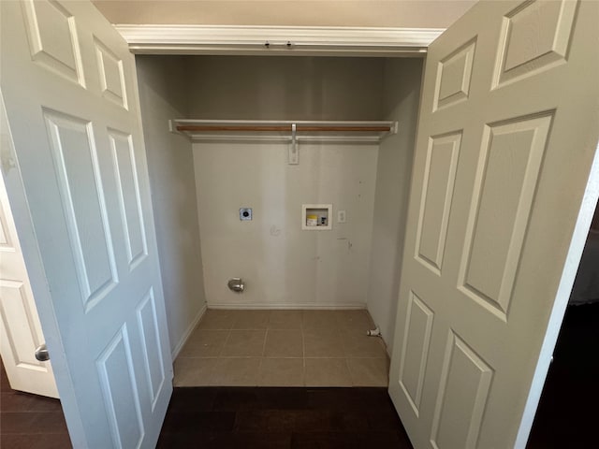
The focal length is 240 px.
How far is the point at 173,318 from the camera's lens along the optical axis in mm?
1844

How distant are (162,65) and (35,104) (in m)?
1.30

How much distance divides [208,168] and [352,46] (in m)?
1.58

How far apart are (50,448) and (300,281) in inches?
75.3

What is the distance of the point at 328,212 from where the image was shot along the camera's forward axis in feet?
7.60

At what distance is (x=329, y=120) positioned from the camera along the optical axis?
2.16m

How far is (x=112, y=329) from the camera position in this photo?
915mm

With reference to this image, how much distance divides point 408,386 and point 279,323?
127 centimetres

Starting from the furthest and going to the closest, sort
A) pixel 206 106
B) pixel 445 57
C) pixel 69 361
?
1. pixel 206 106
2. pixel 445 57
3. pixel 69 361

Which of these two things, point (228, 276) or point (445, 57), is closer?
point (445, 57)

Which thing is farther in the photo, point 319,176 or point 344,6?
point 319,176

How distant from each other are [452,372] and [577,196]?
784 millimetres

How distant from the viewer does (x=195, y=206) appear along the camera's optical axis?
7.33ft

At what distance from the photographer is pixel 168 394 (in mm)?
1512

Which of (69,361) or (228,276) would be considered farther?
(228,276)

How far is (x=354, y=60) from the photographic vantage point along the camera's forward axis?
2061mm

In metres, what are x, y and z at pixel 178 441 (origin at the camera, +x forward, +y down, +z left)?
(1.33, 1.21, 0.68)

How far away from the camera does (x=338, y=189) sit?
7.41 feet

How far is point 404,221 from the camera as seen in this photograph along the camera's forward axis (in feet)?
5.47

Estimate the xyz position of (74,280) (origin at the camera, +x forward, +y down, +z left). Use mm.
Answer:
(718, 168, 680)

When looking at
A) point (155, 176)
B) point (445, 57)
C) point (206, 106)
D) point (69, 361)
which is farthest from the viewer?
point (206, 106)

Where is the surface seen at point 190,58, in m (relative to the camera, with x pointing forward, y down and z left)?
(2.00, -1.40, 0.92)

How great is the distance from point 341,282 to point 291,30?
210cm
